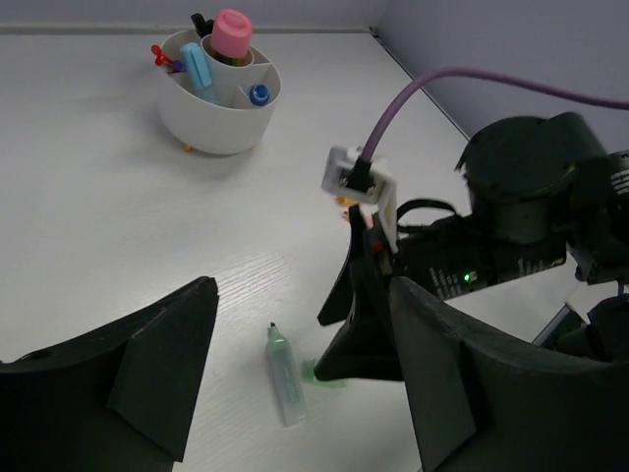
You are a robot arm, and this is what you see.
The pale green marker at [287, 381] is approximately 24 millimetres in width.
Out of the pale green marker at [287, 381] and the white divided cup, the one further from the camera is the white divided cup.
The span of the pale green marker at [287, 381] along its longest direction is 100 millimetres.
